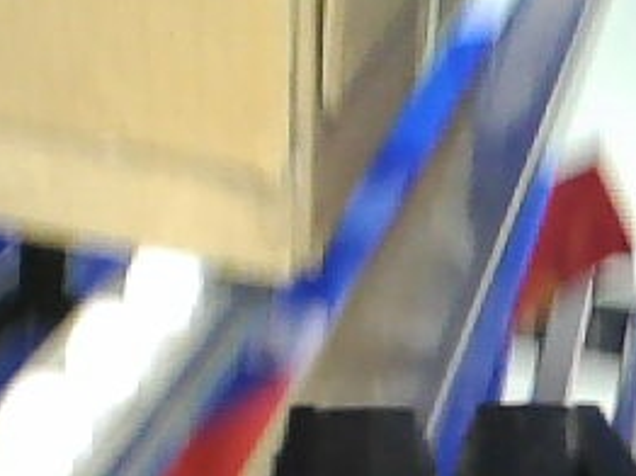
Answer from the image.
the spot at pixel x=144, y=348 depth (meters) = 0.353
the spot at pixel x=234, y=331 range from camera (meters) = 0.371
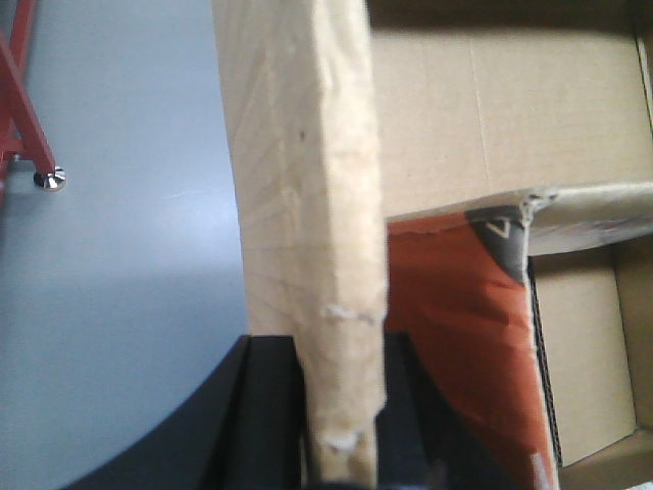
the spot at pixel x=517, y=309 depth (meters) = 0.141
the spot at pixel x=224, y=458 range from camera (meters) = 0.077
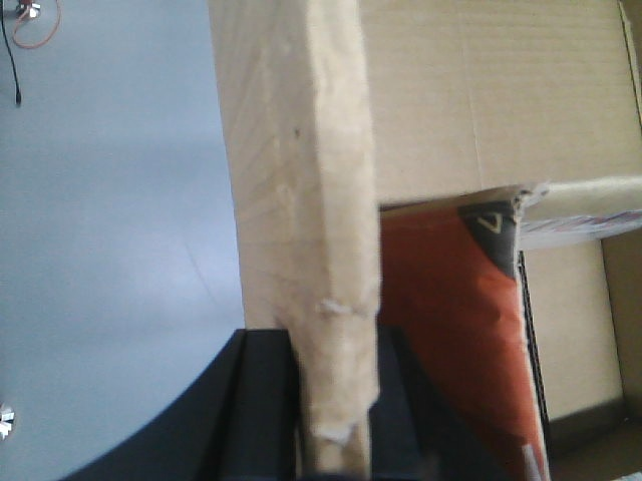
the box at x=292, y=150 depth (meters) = 0.100
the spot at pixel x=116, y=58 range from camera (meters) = 1.464
